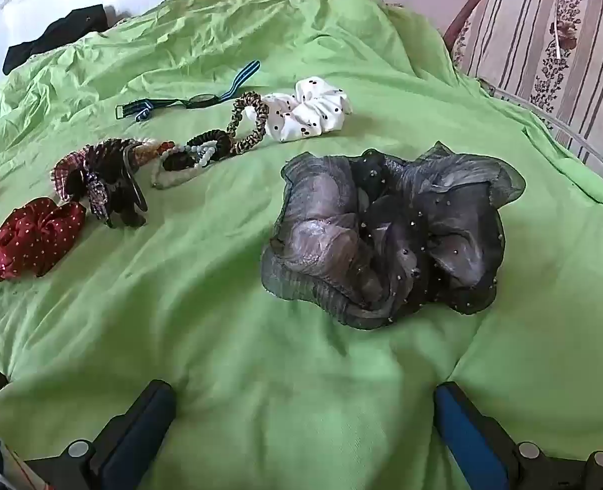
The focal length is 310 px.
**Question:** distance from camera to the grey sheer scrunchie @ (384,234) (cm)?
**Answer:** The camera is 10.6 centimetres from the grey sheer scrunchie @ (384,234).

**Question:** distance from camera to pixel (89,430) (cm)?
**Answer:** The camera is 7.5 centimetres from pixel (89,430).

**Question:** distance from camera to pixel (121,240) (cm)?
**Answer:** The camera is 16.3 centimetres from pixel (121,240).

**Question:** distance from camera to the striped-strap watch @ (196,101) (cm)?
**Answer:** The camera is 38.5 centimetres from the striped-strap watch @ (196,101).

